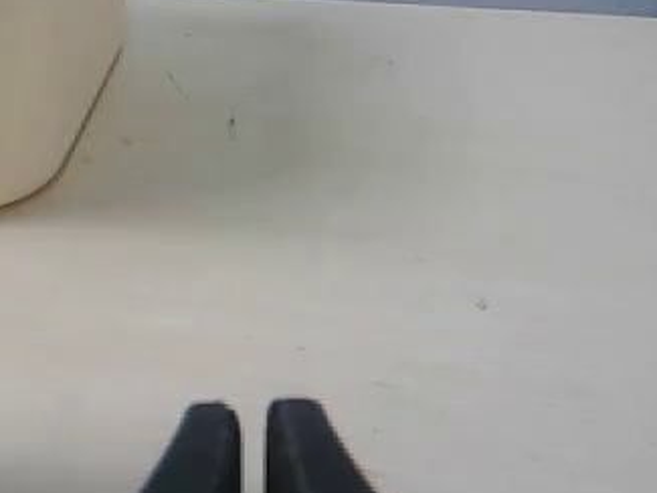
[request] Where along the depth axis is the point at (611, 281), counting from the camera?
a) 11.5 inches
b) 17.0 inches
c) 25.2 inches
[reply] b
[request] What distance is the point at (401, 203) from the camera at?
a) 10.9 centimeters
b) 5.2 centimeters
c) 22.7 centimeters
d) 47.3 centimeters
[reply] d
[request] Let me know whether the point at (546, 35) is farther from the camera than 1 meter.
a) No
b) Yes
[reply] a
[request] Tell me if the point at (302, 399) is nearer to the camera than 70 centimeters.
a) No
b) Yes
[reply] b
